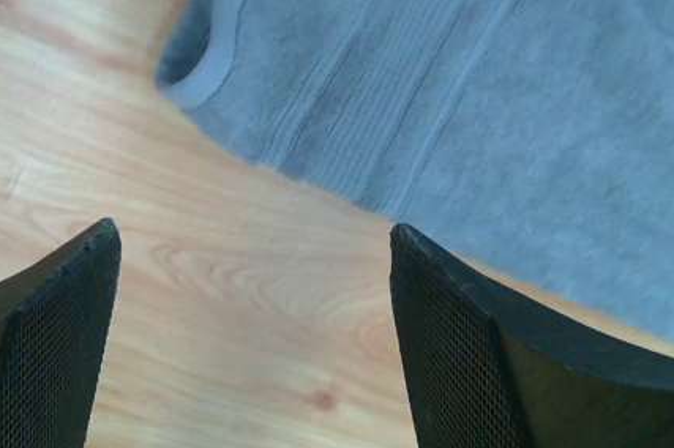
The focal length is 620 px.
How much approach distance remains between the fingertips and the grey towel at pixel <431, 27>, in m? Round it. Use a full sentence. In the gripper's forward direction, the gap from the tips to the grey towel at pixel <431, 27> measures 0.16 m.
